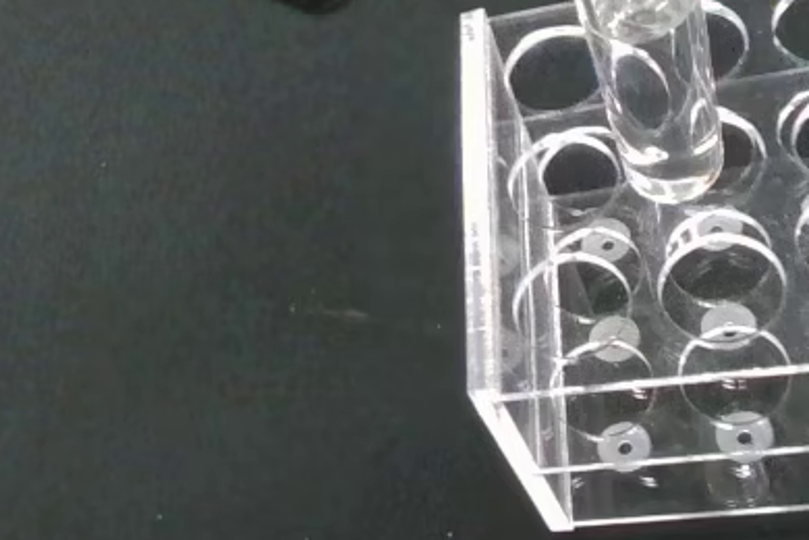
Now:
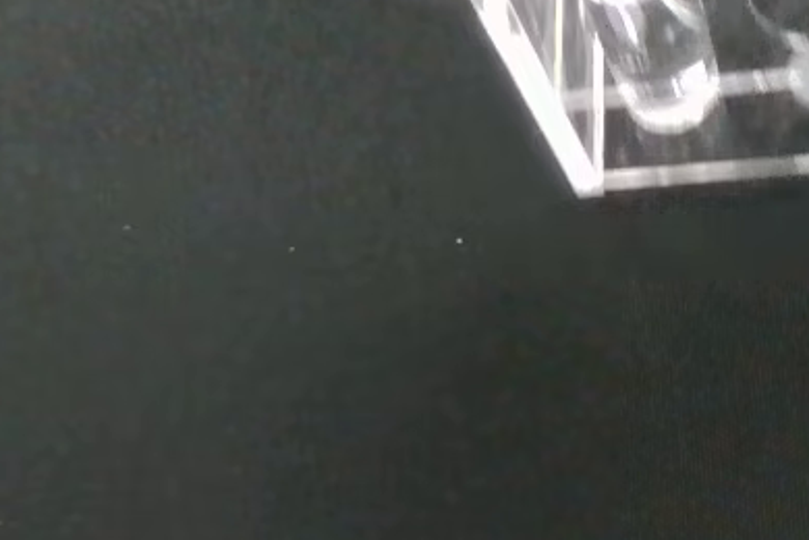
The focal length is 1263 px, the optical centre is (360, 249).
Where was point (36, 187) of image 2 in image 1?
[78, 505]
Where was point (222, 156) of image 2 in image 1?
[245, 480]
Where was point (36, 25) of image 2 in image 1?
[80, 360]
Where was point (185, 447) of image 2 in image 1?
out of view
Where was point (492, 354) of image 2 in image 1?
out of view
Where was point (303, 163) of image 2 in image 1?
[316, 488]
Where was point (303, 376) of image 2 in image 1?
out of view
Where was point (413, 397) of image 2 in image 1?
out of view
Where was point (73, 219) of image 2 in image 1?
[111, 534]
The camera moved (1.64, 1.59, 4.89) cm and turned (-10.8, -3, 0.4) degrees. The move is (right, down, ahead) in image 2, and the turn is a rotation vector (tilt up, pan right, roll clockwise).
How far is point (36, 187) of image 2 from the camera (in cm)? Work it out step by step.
In image 1: (78, 505)
Lens distortion: small
Corrected for the turn = (78, 505) rotated by (10.8, 3, -0.4) degrees = (153, 264)
Shift in x = 153 - 36 = 117 px
Pixels from centre = 153 - 360 = -207 px
Depth = (focal length * move right - pixels from centre * move ahead) / shift = (1263 * 1.64 - (-207) * 4.89) / 117 = (2071.32 - (-1012.23)) / 117 = 3083.55 / 117 = 26.4 cm
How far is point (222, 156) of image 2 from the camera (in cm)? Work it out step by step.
In image 1: (245, 480)
Lens distortion: small
Corrected for the turn = (245, 480) rotated by (10.8, 3, -0.4) degrees = (314, 240)
Shift in x = 314 - 222 = 92 px
Pixels from centre = 314 - 360 = -46 px
Depth = (focal length * move right - pixels from centre * move ahead) / shift = (1263 * 1.64 - (-46) * 4.89) / 92 = (2071.32 - (-224.94)) / 92 = 2296.26 / 92 = 25.0 cm
